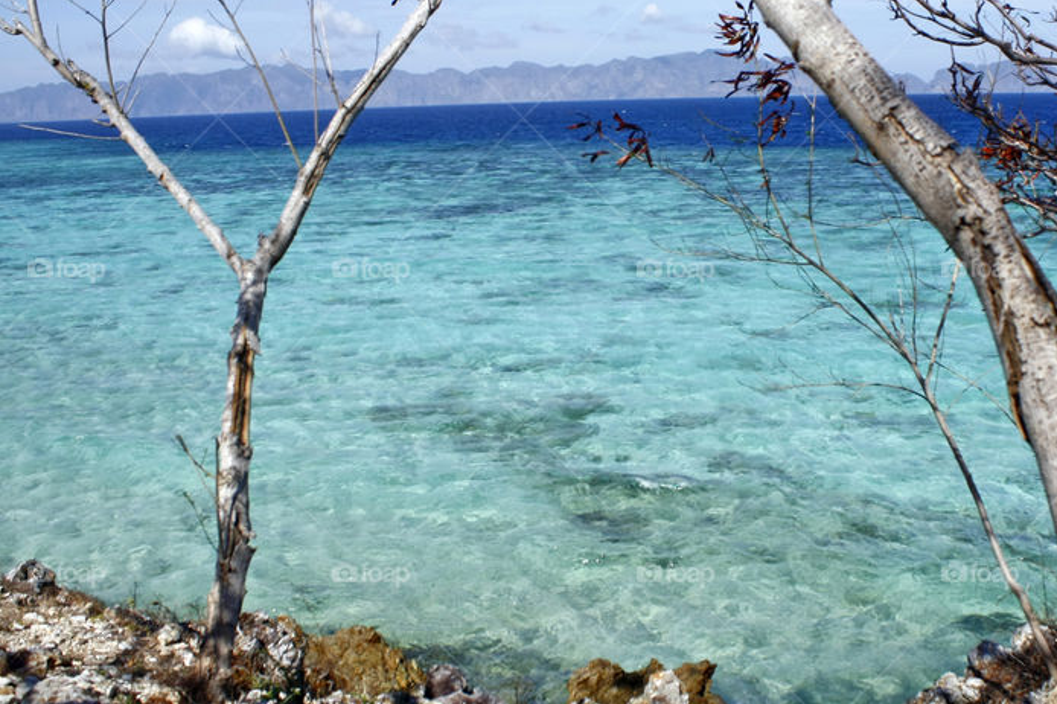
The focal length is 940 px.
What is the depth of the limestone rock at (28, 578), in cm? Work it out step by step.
Edge pixels: (5, 576), (56, 583)
Real size ≈ 31.9 cm
Size in pixels = √((56 - 5)² + (583 - 576)²) = 51 px
Depth = focal length · real size / size in pixels = 940 · 31.9 / 51 = 588.0 cm
